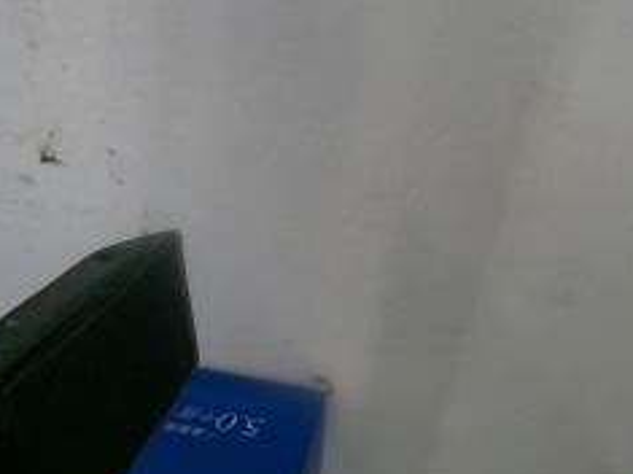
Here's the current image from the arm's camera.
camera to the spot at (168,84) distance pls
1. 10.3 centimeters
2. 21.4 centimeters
2

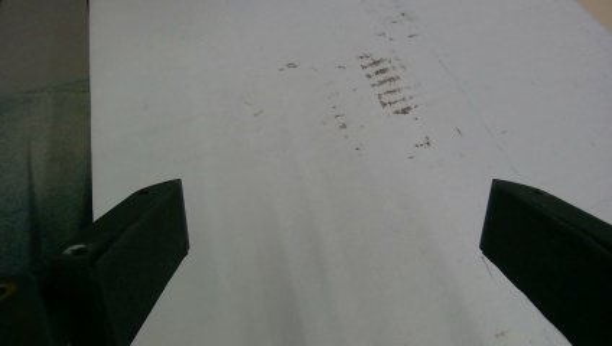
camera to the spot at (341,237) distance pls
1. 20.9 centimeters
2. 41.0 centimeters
1

